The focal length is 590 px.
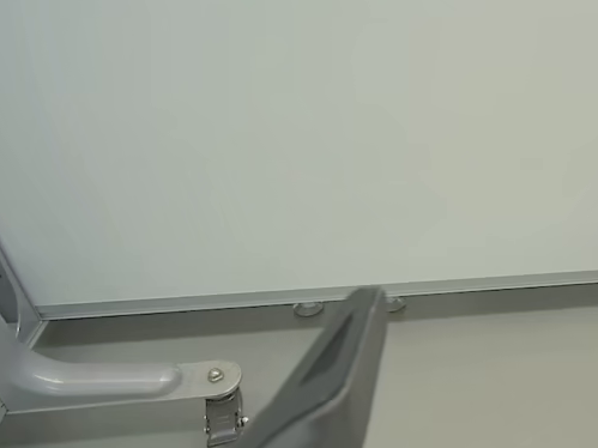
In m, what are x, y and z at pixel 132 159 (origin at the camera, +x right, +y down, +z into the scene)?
(-0.146, -0.058, 0.619)

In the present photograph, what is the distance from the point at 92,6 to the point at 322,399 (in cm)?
52.7

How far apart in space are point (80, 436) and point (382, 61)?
48.6cm

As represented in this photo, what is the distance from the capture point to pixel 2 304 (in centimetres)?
71.3

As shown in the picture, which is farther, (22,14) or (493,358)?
(493,358)

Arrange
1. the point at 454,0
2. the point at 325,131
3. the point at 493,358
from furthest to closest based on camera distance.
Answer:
the point at 493,358 → the point at 325,131 → the point at 454,0

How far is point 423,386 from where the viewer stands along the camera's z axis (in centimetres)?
64.7

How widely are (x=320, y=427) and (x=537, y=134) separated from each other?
21.74 inches

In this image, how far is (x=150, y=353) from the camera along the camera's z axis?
757 millimetres

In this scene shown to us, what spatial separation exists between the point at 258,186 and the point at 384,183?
0.12m

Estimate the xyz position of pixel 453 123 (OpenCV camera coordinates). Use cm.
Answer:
(14.8, -10.0, 56.9)

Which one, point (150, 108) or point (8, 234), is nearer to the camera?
point (150, 108)

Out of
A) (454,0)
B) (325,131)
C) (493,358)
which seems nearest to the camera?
(454,0)

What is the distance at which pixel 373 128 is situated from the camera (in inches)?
22.82

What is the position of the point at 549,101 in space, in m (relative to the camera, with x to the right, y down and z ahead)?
(0.240, -0.125, 0.546)

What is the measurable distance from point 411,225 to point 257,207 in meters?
0.16

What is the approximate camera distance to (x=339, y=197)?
2.044 ft

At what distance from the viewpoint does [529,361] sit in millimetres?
649

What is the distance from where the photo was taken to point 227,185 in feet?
2.05

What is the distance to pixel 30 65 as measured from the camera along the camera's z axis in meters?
0.58

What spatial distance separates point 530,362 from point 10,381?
516mm

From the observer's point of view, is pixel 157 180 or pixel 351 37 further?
pixel 157 180

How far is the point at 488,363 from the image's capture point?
657mm
